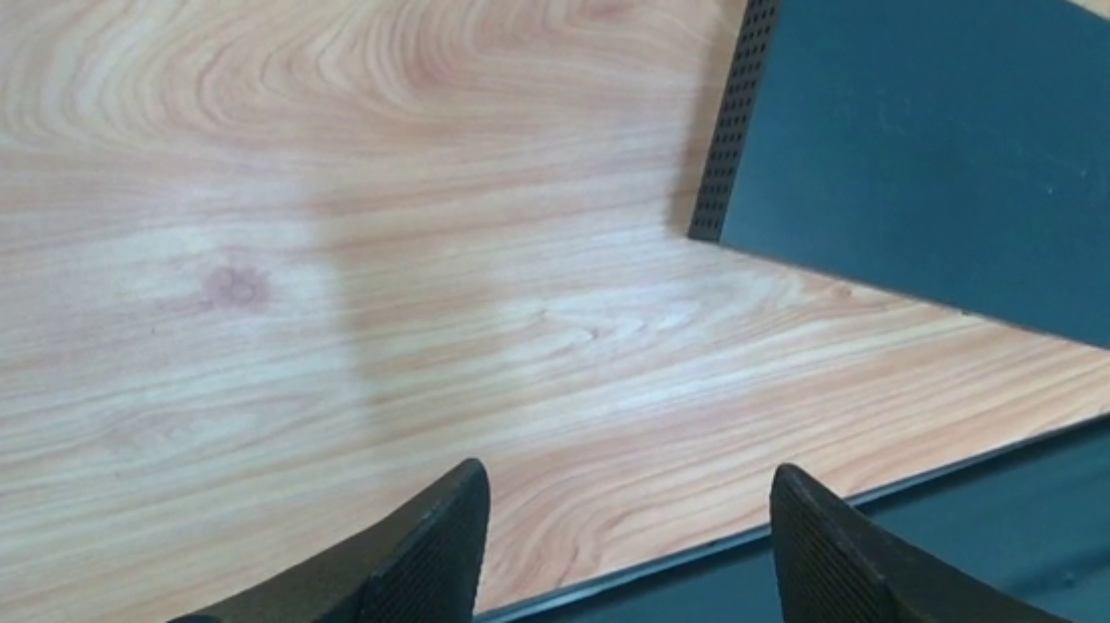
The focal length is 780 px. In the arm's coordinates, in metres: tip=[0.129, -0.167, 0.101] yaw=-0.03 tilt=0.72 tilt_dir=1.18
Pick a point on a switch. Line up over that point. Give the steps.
Switch: at (960, 133)
Where the gripper would land: (539, 388)
Gap right in the image ~ 0.125 m
Gap up in the image ~ 0.077 m
Image right, in the arm's axes = (cos(yaw), sin(yaw)) = (cos(-0.03), sin(-0.03)) = (1.000, -0.030)
Image up, in the arm's axes = (-sin(yaw), cos(yaw)) = (0.030, 1.000)
Move = gap right * image right + gap up * image up = 0.125 * (1.000, -0.030) + 0.077 * (0.030, 1.000) = (0.127, 0.073) m
Target = tip + move = (0.129, -0.167) + (0.127, 0.073) = (0.256, -0.094) m
Length of the move = sqrt(0.127**2 + 0.073**2) = 0.146 m
Lined up to begin with (within 0.02 m)? 0.146 >= 0.02, so no
